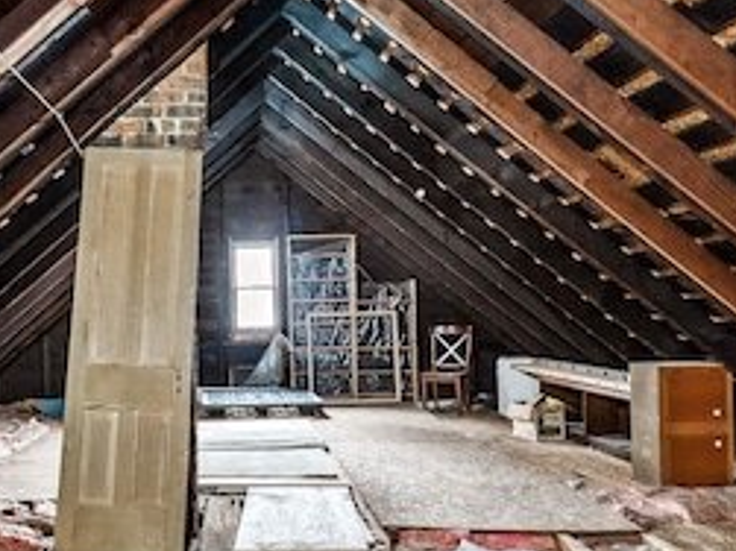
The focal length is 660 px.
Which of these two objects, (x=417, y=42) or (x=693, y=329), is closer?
(x=417, y=42)

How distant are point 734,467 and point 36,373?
7.45m

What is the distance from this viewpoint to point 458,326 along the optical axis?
9.30 m

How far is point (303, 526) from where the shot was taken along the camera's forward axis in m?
3.09

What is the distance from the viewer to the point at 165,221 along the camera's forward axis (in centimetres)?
285

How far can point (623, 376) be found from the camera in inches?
226

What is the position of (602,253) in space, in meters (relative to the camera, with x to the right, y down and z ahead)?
(1.36, -0.11, 4.67)

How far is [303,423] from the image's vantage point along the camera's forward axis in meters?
6.72

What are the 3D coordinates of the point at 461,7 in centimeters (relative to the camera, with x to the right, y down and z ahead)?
(31, -107, 291)

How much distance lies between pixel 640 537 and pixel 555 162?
1.87 m

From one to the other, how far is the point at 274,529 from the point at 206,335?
241 inches

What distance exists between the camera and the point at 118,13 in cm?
265

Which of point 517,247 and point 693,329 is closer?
point 693,329

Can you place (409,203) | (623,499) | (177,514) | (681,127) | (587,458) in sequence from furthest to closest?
(409,203) > (587,458) > (623,499) > (681,127) > (177,514)

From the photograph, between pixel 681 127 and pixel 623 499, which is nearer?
pixel 681 127

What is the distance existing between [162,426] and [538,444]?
423 cm

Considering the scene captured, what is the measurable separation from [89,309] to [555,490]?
302cm

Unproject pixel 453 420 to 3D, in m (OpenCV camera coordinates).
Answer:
(0.78, 1.60, 7.47)

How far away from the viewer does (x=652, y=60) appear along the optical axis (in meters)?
2.47

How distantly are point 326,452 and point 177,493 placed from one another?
234cm

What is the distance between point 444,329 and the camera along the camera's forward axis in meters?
9.06

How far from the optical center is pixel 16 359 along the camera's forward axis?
26.3 ft

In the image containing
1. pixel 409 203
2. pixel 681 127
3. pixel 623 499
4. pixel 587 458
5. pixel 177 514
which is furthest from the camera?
pixel 409 203
